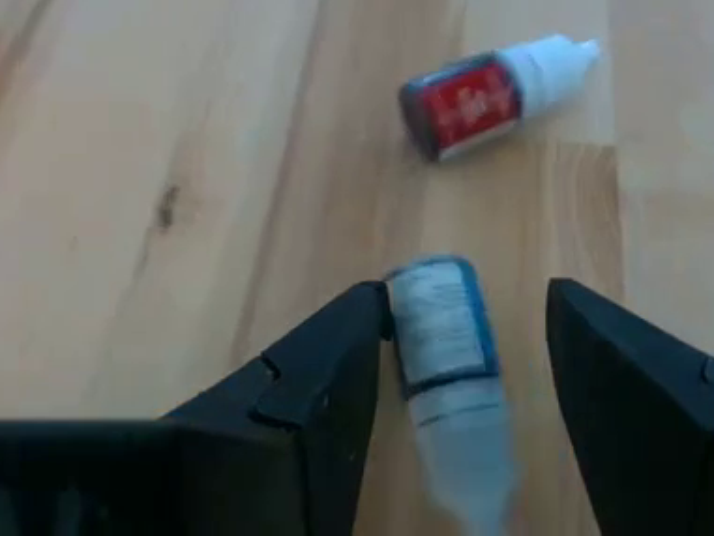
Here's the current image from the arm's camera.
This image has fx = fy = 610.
fingertips to the small dropper bottle at pixel [443, 353] under 0.9 inches?
Answer:
yes
The gripper tips — how far from the red bottle at pixel [488, 94]? Roughly is fine.
Answer:
2 inches
